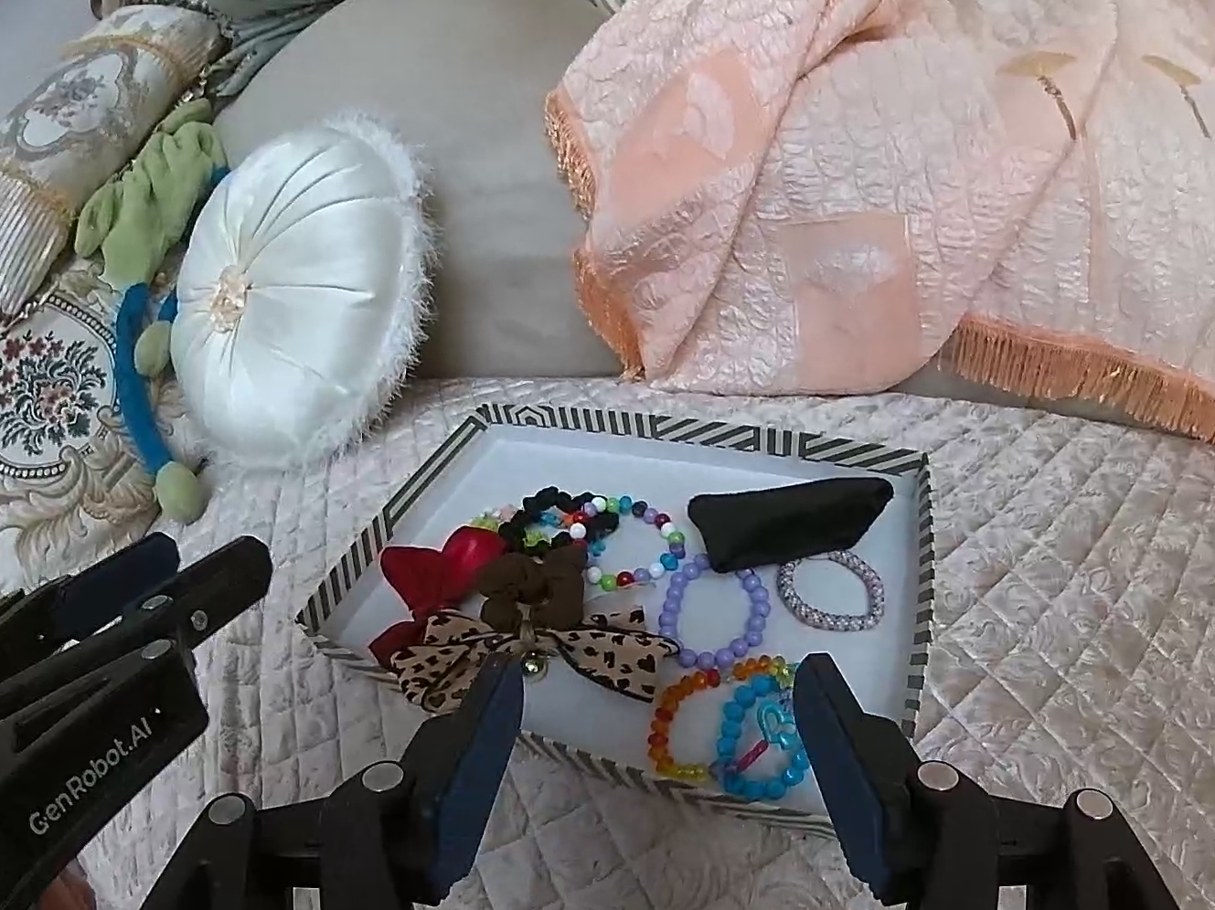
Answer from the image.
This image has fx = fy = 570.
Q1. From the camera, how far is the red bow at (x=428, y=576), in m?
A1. Approximately 0.309 m.

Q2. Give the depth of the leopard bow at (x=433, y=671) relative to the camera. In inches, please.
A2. Approximately 9.8 in.

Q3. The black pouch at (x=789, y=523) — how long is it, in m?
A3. Approximately 0.100 m.

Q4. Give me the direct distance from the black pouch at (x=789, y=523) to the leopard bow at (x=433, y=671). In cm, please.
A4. Approximately 19.5 cm.

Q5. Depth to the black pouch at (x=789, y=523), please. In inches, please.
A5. Approximately 11.5 in.

